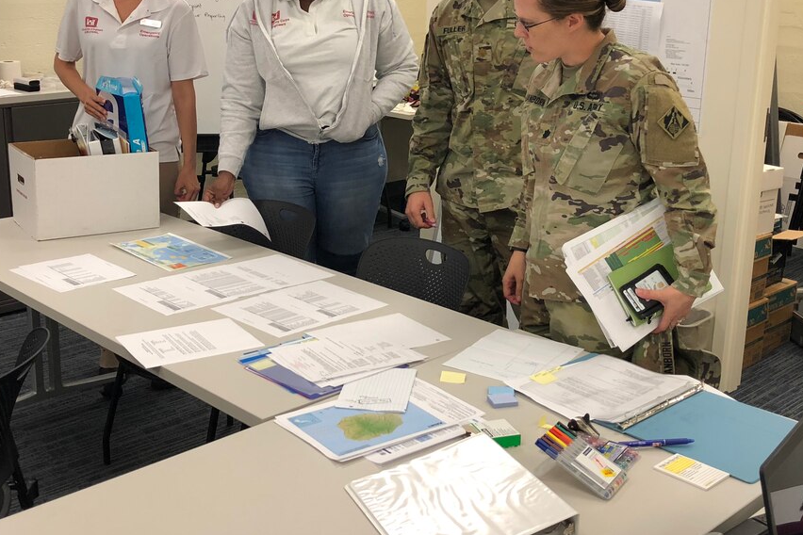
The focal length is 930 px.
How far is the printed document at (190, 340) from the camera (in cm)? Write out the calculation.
Edge pixels: (129, 353), (249, 333)
Actual size ≈ 27.0 cm
Apparent size = √((249 − 129)² + (353 − 333)²) = 122 px
Depth = focal length × actual size / apparent size = 930 × 27.0 / 122 = 205.8 cm
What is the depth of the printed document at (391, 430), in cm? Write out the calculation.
Edge pixels: (275, 421), (481, 412)
Actual size ≈ 37.5 cm
Apparent size = √((481 − 275)² + (421 − 412)²) = 206 px
Depth = focal length × actual size / apparent size = 930 × 37.5 / 206 = 169.3 cm
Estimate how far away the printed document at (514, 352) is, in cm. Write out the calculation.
Edge pixels: (444, 364), (584, 352)
Actual size ≈ 30.2 cm
Apparent size = √((584 − 444)² + (364 − 352)²) = 141 px
Depth = focal length × actual size / apparent size = 930 × 30.2 / 141 = 199.2 cm
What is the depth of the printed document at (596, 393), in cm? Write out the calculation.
Edge pixels: (517, 382), (685, 396)
Actual size ≈ 33.0 cm
Apparent size = √((685 − 517)² + (396 − 382)²) = 169 px
Depth = focal length × actual size / apparent size = 930 × 33.0 / 169 = 181.6 cm
